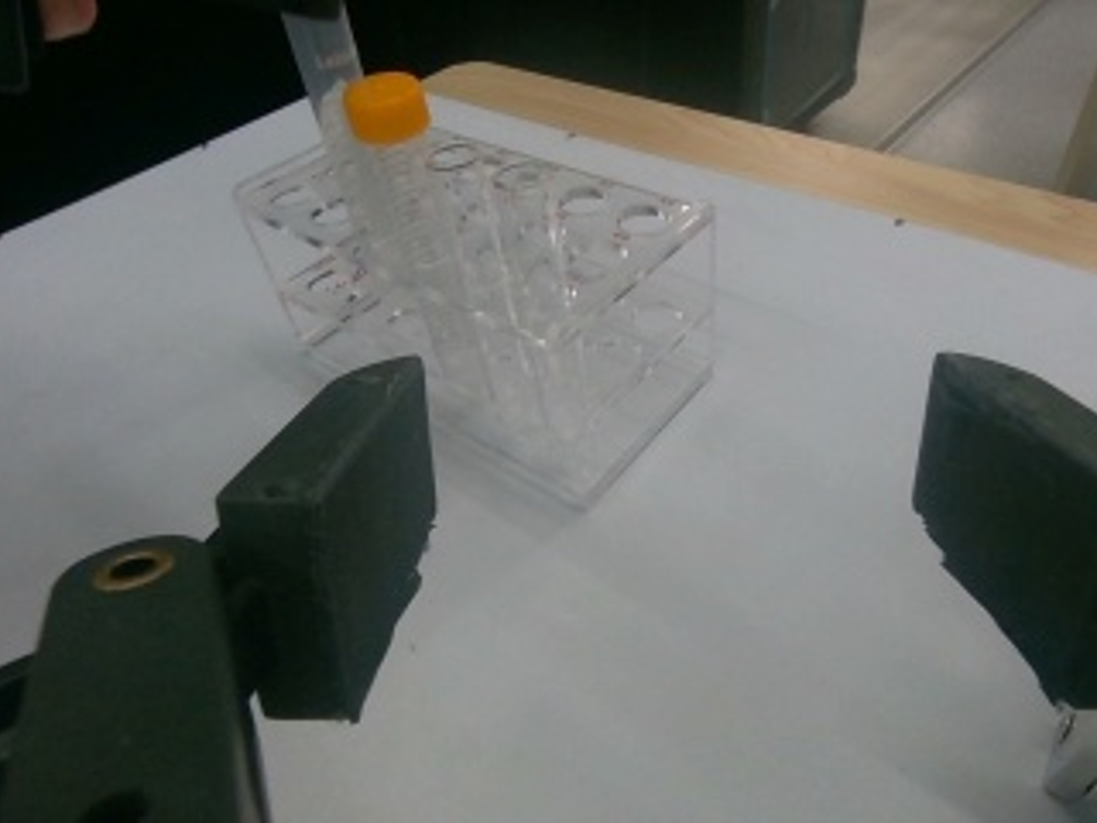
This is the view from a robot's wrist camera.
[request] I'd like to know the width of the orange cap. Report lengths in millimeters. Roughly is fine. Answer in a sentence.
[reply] I'd put it at 20 mm.
